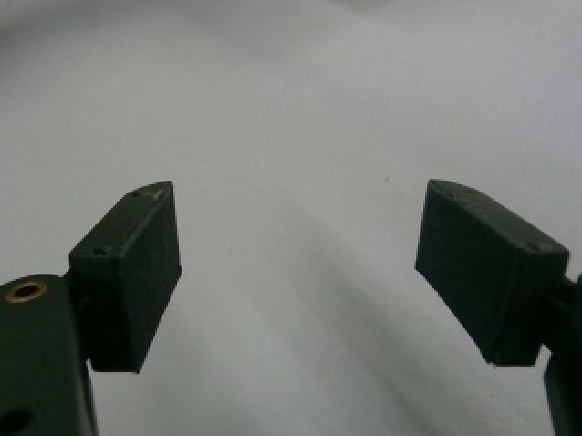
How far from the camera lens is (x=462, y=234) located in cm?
8.9

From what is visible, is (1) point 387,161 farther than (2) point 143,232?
Yes

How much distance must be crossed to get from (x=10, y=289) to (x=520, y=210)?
0.16 meters

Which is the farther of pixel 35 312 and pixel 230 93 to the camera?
pixel 230 93

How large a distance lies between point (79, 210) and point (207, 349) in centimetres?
10.5

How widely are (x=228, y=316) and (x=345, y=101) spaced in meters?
0.12

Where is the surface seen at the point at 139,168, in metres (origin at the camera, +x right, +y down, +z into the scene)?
(-0.078, -0.025, 0.200)

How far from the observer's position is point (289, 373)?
5.19 inches

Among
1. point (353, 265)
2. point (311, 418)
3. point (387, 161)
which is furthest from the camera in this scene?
point (387, 161)

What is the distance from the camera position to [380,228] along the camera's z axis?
15.7cm

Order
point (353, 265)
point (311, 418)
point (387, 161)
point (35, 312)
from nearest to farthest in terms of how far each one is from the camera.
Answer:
point (35, 312) → point (311, 418) → point (353, 265) → point (387, 161)

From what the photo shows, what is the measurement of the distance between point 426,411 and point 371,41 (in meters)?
0.19

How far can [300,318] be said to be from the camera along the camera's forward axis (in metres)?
0.14

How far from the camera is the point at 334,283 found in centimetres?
14.7

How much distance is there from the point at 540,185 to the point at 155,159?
17.3 centimetres

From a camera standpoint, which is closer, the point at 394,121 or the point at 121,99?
the point at 394,121

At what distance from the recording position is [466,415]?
0.12 m

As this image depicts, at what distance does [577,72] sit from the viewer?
18.4 cm

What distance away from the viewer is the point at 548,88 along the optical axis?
7.17 inches

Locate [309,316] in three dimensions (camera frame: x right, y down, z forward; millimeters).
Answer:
(6, 35, 142)

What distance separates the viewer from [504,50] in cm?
20.1

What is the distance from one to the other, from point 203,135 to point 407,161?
4.06 inches

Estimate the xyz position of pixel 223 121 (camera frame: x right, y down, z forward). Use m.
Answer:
(-0.036, -0.051, 0.209)
